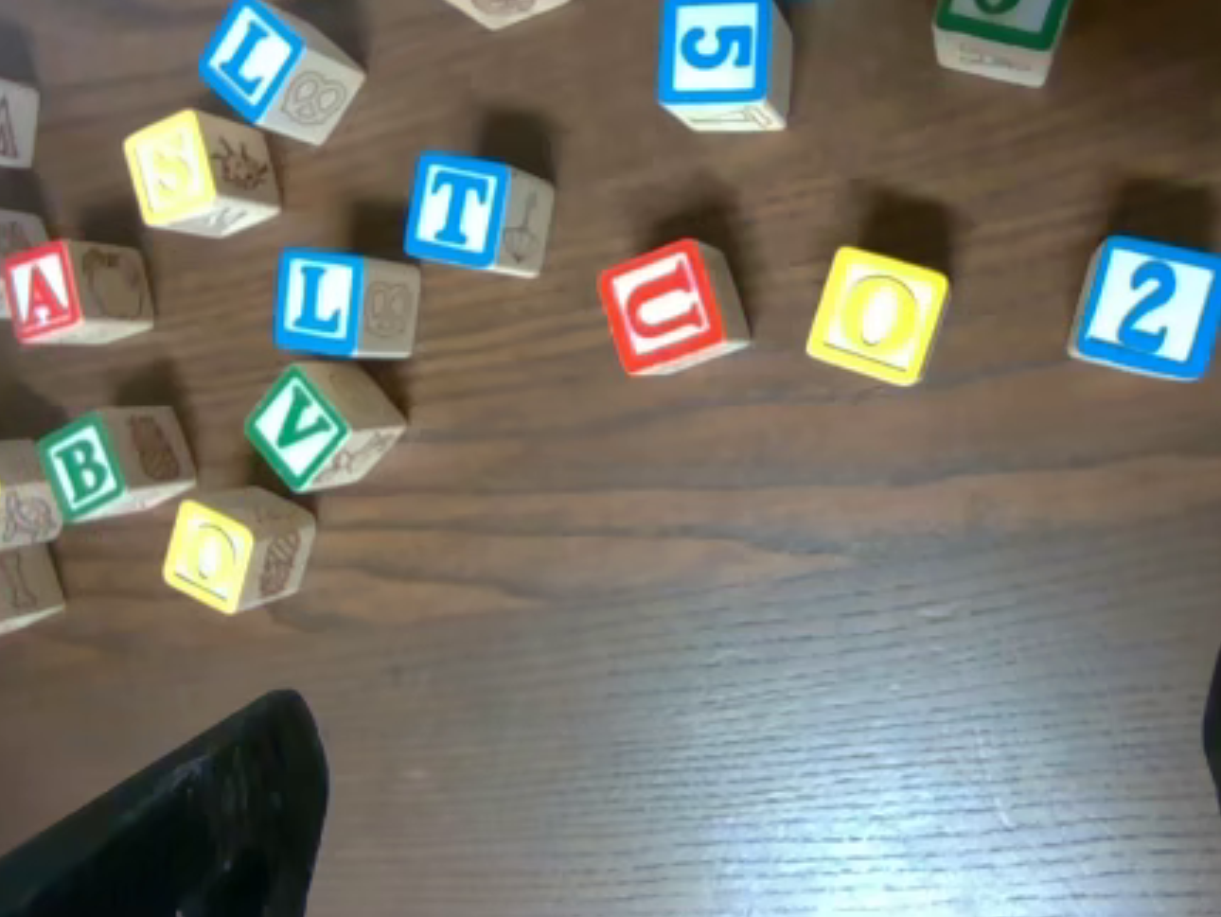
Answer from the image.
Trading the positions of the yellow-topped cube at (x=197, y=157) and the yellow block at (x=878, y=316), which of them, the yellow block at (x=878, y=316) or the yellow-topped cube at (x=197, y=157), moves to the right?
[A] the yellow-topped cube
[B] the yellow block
A
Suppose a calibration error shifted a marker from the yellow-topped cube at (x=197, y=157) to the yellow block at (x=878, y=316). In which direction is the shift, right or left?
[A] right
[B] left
A
